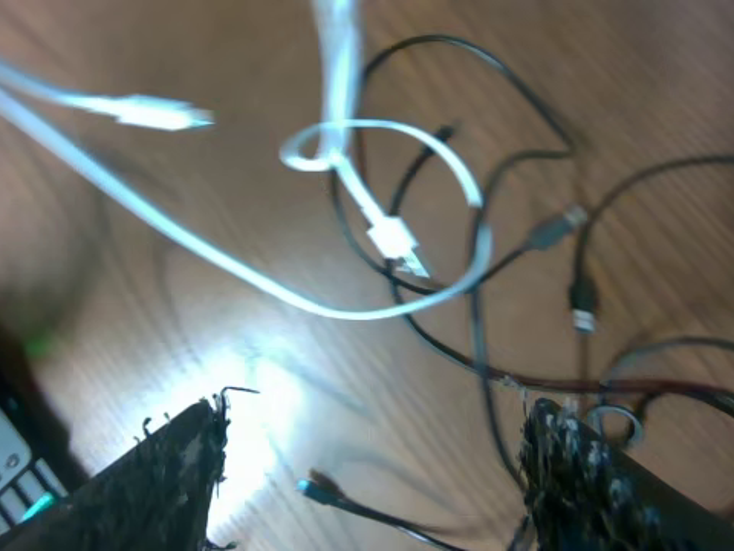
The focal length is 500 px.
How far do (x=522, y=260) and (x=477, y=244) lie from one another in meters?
0.033

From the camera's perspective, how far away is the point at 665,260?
0.341m

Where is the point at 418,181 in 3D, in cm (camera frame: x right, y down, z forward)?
(3.7, -6.9, 36.4)

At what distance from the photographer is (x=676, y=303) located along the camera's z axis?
0.339 m

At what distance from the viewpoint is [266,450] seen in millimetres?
369

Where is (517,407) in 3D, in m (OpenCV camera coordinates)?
(0.106, 0.093, 0.348)

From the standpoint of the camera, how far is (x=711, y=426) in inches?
13.10

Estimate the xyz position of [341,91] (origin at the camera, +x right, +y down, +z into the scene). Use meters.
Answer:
(-0.019, -0.139, 0.373)

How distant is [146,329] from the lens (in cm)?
38.4

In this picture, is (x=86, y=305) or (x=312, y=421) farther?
(x=86, y=305)

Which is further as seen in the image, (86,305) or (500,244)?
(86,305)

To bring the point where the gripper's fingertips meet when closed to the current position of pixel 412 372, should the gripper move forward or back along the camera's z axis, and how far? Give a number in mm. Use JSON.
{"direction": "forward", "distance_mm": 263}

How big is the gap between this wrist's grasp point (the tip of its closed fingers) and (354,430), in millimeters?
278

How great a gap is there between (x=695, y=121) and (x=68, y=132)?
0.476 m

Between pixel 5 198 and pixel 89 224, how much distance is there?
0.081 meters

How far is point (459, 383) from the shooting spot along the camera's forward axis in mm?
354

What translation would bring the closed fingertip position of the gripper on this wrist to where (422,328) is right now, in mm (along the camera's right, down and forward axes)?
(41, 4, 264)

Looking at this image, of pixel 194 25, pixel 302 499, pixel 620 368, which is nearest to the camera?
pixel 620 368

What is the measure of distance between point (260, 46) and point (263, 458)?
31.4 cm

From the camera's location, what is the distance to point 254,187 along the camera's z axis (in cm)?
37.8

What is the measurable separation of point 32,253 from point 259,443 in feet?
0.792

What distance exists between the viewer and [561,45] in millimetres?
356

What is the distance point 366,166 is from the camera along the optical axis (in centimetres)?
36.9

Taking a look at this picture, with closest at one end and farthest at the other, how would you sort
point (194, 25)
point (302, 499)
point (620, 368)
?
point (620, 368)
point (302, 499)
point (194, 25)

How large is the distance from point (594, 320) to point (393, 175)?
0.573 ft

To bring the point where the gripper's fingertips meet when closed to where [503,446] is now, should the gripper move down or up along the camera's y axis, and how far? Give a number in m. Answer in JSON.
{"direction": "down", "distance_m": 0.085}

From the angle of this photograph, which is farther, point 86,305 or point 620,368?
point 86,305
